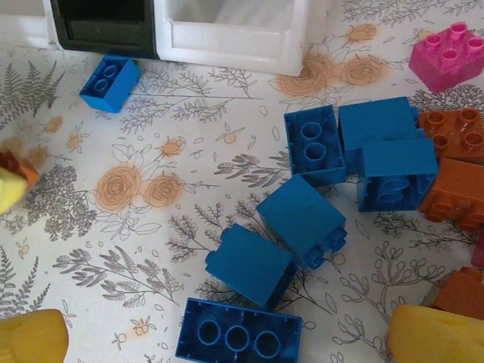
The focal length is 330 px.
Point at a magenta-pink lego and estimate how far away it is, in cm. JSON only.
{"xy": [452, 56], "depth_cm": 20.1}
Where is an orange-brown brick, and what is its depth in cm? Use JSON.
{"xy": [458, 195], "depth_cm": 15.8}
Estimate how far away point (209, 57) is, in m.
0.248
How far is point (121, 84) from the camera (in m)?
0.287
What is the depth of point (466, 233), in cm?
17.8
